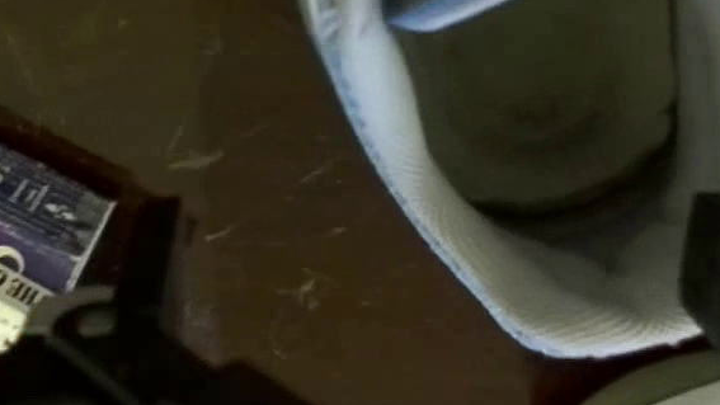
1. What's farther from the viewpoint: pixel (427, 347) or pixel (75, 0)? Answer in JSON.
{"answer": "pixel (427, 347)"}
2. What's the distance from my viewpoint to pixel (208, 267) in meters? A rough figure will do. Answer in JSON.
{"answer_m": 0.29}
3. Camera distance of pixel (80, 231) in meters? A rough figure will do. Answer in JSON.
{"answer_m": 0.26}
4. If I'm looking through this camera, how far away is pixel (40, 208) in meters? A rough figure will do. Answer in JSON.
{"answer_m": 0.26}
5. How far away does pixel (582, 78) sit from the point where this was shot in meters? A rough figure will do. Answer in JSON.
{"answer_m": 0.24}
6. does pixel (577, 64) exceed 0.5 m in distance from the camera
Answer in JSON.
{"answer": false}
